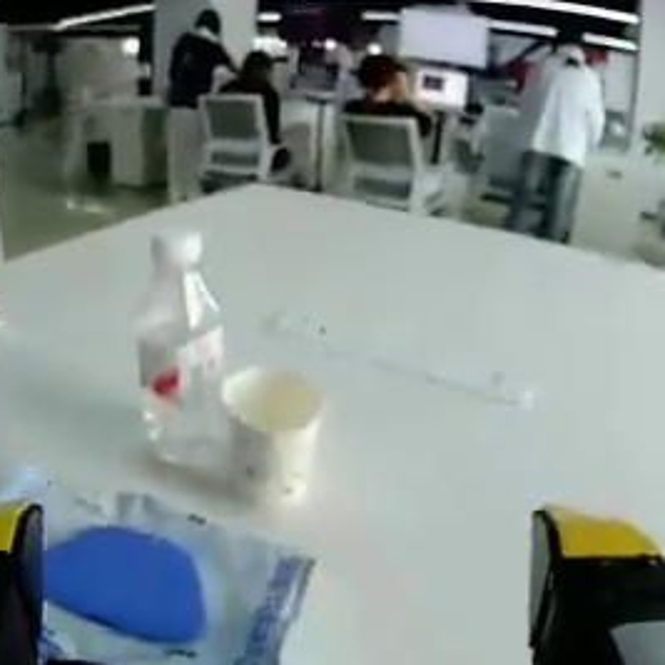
In a horizontally flipped print of this photo, which half, right or left, should you tell a friend to check for the bottle at 178,320?
Right
Suppose the image is mirrored across its vertical midline. Is the bottle at 178,320 then right or left of centre?
Right
